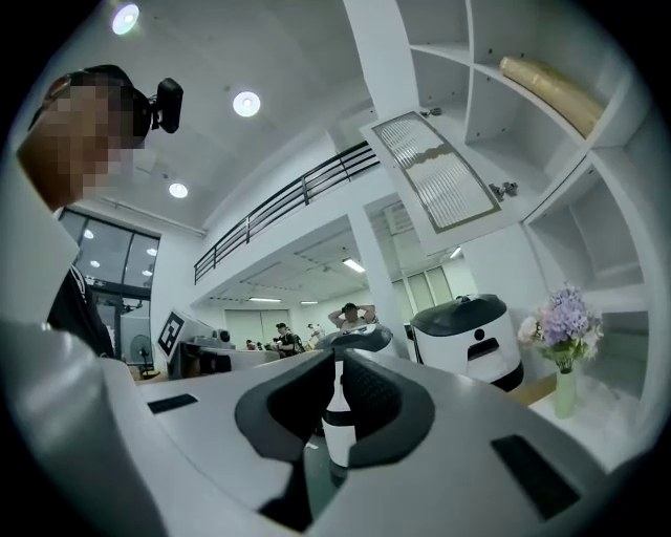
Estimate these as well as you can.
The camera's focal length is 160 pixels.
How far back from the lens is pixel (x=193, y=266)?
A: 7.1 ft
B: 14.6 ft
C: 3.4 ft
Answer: B
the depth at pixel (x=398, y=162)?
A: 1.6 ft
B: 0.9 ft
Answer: A
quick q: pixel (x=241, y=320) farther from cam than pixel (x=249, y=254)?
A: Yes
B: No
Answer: A
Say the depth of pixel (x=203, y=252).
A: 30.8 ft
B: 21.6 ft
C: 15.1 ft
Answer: C
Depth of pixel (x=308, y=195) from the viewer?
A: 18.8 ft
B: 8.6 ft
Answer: B
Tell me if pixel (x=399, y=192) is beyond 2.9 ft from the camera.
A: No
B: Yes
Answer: A
